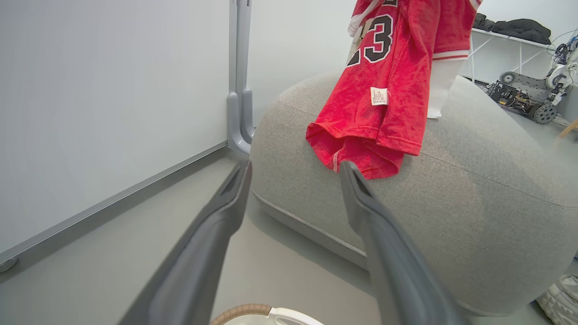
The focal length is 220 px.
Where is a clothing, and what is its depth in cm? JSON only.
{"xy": [384, 68], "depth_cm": 32.1}
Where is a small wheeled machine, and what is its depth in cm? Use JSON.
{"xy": [524, 94], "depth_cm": 214.2}
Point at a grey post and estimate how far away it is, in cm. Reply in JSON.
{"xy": [240, 90], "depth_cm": 69.8}
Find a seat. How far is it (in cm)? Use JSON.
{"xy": [473, 203], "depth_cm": 29.9}
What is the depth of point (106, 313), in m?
0.354
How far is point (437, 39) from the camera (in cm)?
31.7
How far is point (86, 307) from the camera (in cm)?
35.5
